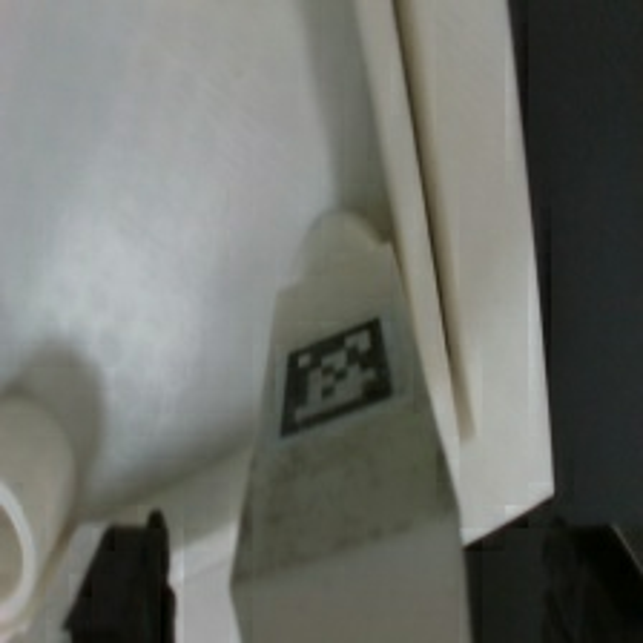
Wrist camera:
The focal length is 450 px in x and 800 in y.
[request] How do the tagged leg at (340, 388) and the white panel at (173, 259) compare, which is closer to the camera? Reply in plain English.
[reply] The nearer one is the tagged leg.
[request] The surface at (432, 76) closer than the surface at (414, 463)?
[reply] No.
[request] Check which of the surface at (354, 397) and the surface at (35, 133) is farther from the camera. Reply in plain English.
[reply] The surface at (35, 133) is further away.
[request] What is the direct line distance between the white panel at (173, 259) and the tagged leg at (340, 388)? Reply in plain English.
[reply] Looks like 7.7 cm.
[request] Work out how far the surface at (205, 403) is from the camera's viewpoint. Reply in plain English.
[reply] Roughly 15.1 cm.
